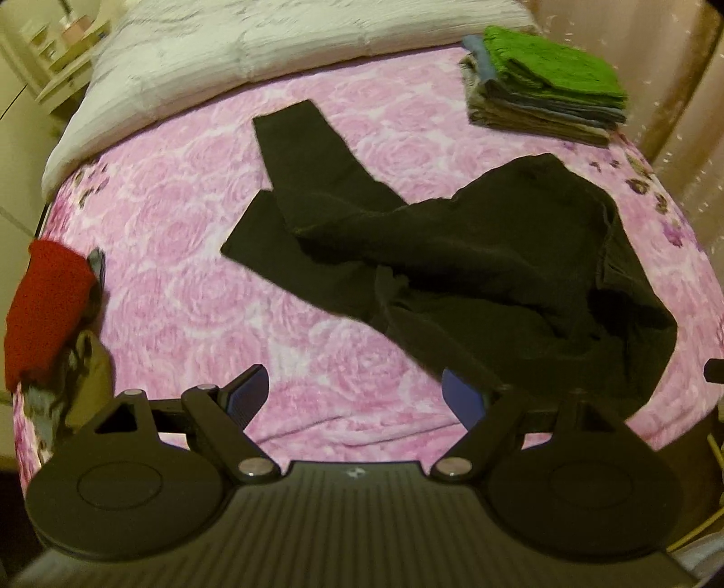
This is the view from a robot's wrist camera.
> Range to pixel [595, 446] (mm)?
Roughly 57 mm.
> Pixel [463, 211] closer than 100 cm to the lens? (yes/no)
Yes.
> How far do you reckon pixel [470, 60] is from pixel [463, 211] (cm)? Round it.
Roughly 38 cm.
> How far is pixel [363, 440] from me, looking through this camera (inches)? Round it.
Roughly 14 in.
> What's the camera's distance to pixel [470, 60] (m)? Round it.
Roughly 0.55 m.
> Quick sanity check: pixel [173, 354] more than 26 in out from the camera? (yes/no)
No.
